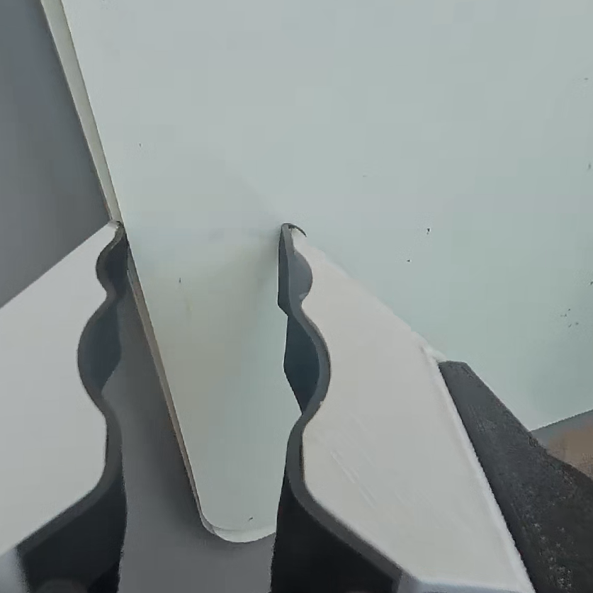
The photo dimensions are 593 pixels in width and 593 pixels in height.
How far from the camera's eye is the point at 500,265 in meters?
0.20

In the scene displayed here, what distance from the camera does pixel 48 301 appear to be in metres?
0.10

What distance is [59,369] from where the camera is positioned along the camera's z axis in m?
0.09

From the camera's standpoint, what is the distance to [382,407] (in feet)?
0.29

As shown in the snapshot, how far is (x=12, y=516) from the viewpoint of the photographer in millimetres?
63

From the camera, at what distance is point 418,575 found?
0.07 m

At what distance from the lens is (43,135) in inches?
5.43
